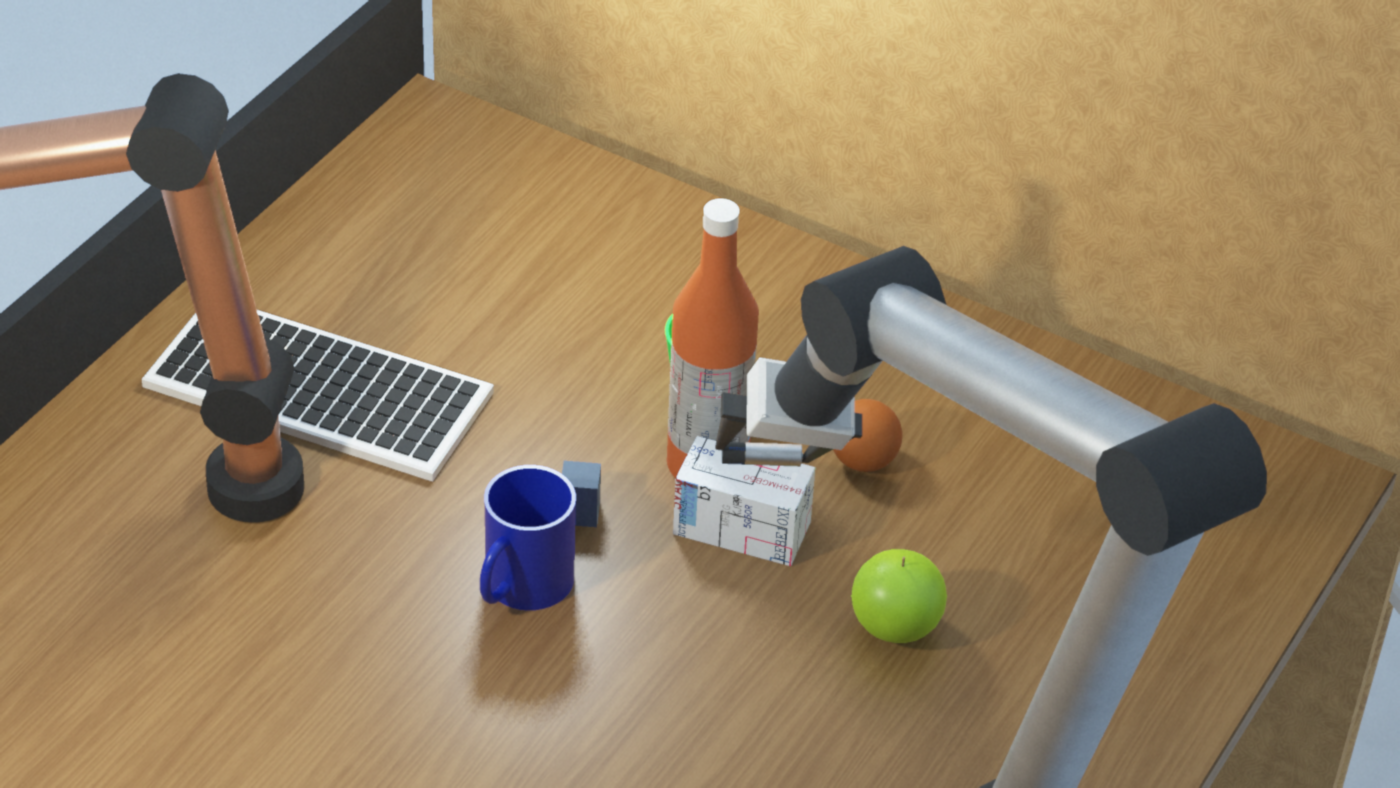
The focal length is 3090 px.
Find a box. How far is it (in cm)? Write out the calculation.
Position in the image: (743, 504)
Endpoints: (675, 481), (810, 518)
Apparent size = √((810 − 675)² + (518 − 481)²) = 140 px
Physical size ≈ 12.5 cm
Depth = focal length × physical size / apparent size = 3090 × 12.5 / 140 = 275.9 cm
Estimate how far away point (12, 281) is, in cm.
441.9
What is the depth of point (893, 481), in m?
2.843
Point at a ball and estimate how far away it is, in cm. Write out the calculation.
Position in the image: (875, 438)
Endpoints: (857, 470), (885, 405)
Apparent size = √((885 − 857)² + (470 − 405)²) = 71 px
Physical size ≈ 6.5 cm
Depth = focal length × physical size / apparent size = 3090 × 6.5 / 71 = 282.9 cm
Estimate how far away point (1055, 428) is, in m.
2.066
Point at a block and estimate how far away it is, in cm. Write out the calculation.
Position in the image: (585, 490)
Endpoints: (581, 462), (581, 525)
Apparent size = 525 − 462 = 63 px
Physical size ≈ 5.8 cm
Depth = focal length × physical size / apparent size = 3090 × 5.8 / 63 = 284.5 cm
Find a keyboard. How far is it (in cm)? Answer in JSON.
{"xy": [346, 395], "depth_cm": 287.4}
